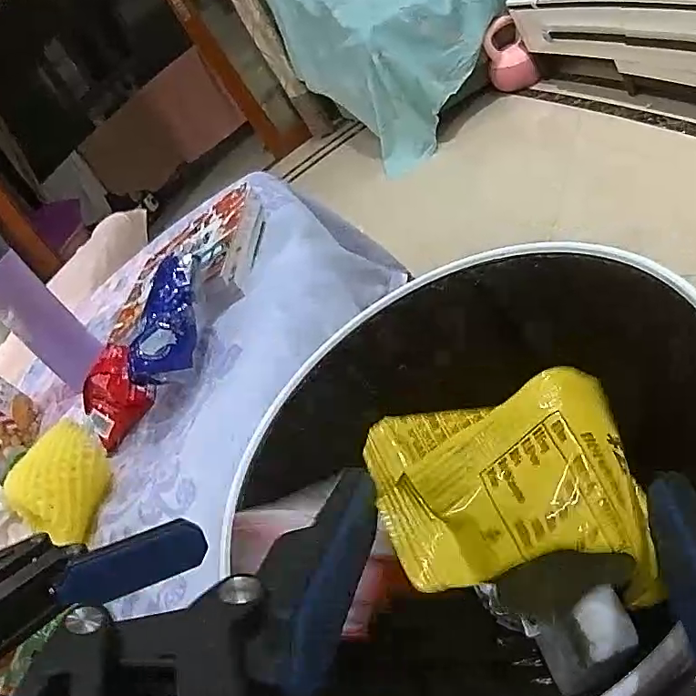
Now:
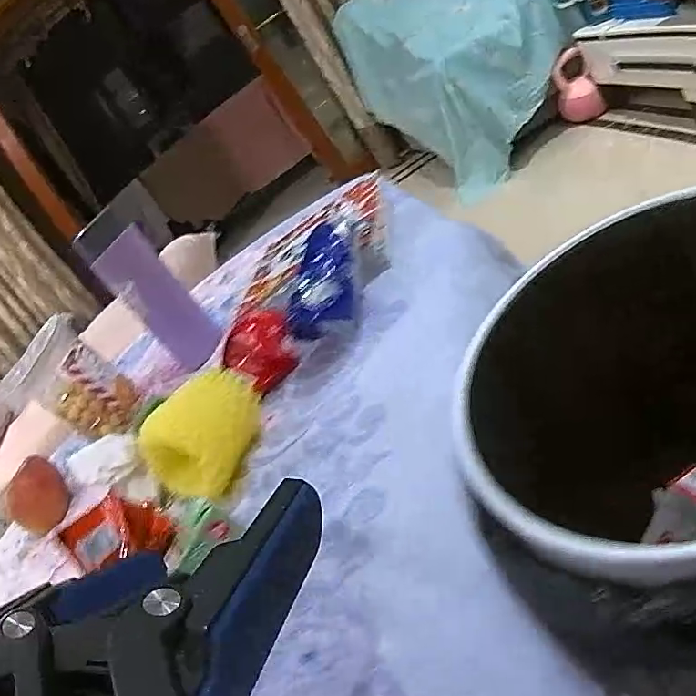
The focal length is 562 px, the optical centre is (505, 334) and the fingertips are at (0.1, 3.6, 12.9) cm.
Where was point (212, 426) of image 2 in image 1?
[62, 485]
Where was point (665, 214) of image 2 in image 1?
[482, 275]
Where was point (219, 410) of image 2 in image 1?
[67, 468]
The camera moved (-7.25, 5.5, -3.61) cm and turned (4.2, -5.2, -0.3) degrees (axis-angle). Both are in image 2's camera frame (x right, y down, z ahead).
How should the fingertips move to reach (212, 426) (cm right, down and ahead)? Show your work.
In image 1: (62, 485)
Lens distortion: too large to triangulate
Depth ≈ 31.2 cm
Right of the camera ≈ -18.3 cm
Down from the camera ≈ 5.8 cm
From the fingertips = (right, down, depth) - fingertips = (-18.3, 5.8, 31.2) - (0.1, 3.6, 12.9) = (-18.4, 2.2, 18.3) cm
Would the fingertips close on that exact spot? no
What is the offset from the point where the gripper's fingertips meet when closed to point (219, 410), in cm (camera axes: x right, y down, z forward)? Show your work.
In image 1: (67, 468)
Lens distortion: too large to triangulate
Depth ≈ 32.1 cm
Right of the camera ≈ -18.2 cm
Down from the camera ≈ 4.8 cm
From the fingertips = (right, down, depth) - fingertips = (-18.2, 4.8, 32.1) - (0.1, 3.6, 12.9) = (-18.3, 1.2, 19.2) cm
Would the fingertips close on that exact spot? no
